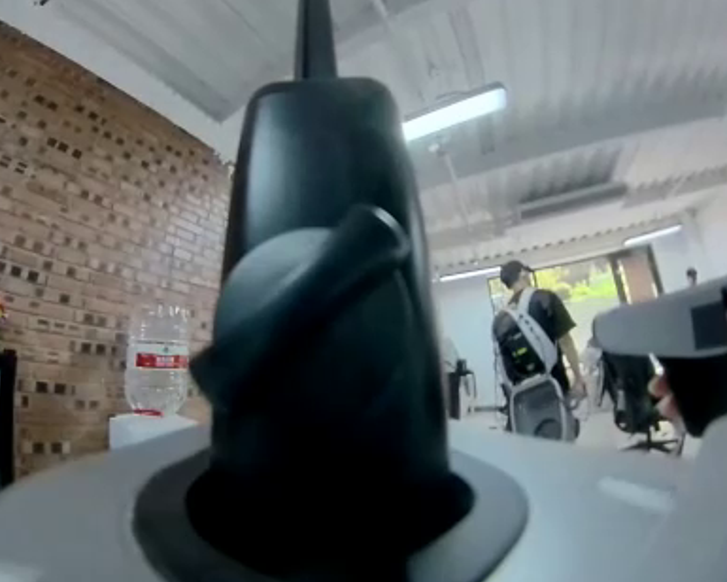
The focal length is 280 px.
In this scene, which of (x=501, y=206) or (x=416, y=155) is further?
(x=501, y=206)

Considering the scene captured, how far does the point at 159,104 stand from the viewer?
108.4cm

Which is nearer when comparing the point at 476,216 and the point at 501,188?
the point at 501,188

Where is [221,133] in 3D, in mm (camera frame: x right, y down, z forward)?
(-856, -992, 1469)

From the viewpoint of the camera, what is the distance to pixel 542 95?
1783 millimetres

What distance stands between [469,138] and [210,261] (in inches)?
88.41

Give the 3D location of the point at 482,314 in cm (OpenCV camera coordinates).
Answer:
(157.7, 32.0, 376.3)

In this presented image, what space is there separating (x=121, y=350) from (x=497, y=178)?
3474 mm

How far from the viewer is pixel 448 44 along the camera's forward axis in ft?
4.463

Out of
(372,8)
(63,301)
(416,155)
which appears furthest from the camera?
(416,155)

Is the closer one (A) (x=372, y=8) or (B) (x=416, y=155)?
(A) (x=372, y=8)

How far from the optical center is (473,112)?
120.9cm

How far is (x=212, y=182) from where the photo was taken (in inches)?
54.03

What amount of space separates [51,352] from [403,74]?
2.309 metres

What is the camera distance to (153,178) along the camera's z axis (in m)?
1.053

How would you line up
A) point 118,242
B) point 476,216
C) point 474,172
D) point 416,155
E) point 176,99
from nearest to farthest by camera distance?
point 118,242 → point 176,99 → point 416,155 → point 474,172 → point 476,216

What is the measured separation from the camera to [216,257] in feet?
4.401

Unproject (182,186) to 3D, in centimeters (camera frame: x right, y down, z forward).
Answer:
(-90.7, -53.3, 119.3)

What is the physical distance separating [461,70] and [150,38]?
5.476 ft

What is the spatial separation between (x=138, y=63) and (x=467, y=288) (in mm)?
4130

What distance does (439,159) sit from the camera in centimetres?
232.3

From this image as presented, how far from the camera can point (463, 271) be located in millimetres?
3909

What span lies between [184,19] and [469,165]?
8.493 feet
